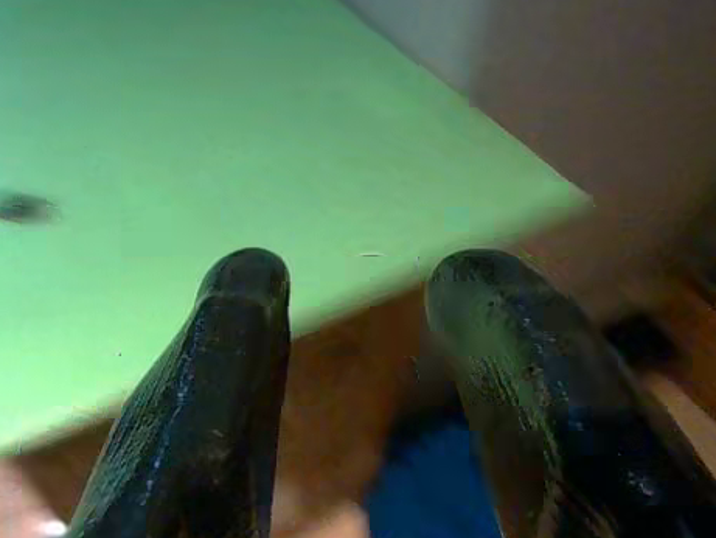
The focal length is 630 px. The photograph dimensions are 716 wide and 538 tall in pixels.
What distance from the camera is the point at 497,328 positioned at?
0.257ft

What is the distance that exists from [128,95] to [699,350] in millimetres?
799

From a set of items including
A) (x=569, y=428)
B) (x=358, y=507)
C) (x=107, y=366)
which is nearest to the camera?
(x=569, y=428)

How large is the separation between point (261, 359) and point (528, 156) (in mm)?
375

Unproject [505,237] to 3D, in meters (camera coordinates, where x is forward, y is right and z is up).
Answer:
(0.358, 0.083, 0.018)

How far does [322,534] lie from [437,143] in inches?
22.71

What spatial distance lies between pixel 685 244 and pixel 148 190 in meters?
0.76

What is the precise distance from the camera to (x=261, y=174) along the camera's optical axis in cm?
38.0

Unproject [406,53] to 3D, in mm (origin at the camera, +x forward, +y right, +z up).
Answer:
(505, 39, 177)

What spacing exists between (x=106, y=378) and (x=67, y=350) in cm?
2.6

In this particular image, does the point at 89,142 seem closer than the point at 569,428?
No

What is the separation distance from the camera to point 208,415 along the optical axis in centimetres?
6.2

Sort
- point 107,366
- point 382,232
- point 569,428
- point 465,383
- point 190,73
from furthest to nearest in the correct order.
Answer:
1. point 190,73
2. point 382,232
3. point 107,366
4. point 465,383
5. point 569,428

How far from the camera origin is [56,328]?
0.953ft

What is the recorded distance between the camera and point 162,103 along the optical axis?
42.2 centimetres

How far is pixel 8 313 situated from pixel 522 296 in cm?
28.7

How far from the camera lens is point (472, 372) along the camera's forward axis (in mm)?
88

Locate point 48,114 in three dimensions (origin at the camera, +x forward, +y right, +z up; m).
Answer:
(0.403, -0.210, 0.104)

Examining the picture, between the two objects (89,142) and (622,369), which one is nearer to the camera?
(622,369)

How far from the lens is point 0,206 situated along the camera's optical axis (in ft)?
1.12

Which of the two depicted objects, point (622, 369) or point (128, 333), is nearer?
point (622, 369)

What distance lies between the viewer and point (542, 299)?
80 millimetres

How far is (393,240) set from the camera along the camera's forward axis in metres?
0.35
